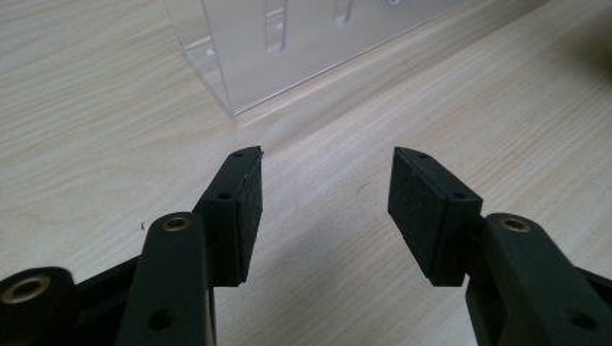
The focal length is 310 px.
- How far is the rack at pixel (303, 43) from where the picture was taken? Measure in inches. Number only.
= 6.0
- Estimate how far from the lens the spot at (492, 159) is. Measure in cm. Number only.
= 15.5
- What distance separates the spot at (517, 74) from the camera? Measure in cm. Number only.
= 18.7
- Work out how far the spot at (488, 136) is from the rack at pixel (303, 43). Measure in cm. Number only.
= 10.6
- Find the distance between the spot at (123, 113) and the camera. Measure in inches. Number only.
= 6.4
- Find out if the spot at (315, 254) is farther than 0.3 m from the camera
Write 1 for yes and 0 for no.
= 0
